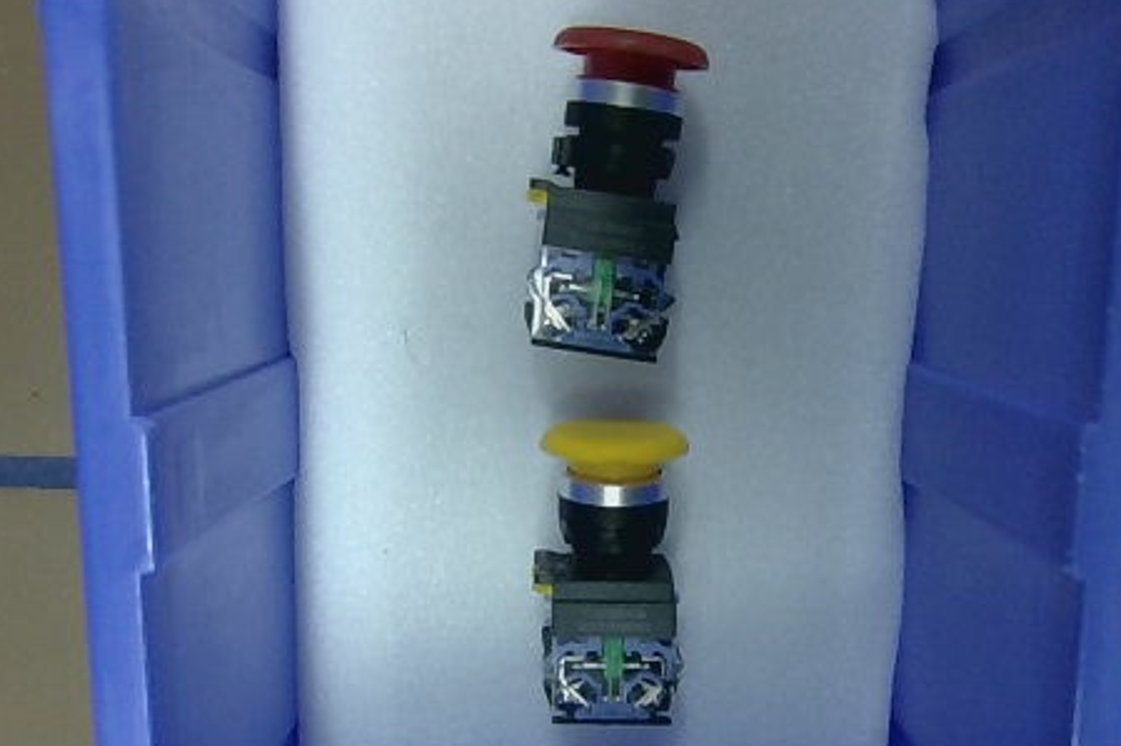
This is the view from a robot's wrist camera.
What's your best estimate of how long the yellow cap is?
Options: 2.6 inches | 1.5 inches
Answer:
1.5 inches
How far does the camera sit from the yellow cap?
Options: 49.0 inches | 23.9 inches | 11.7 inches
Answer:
11.7 inches
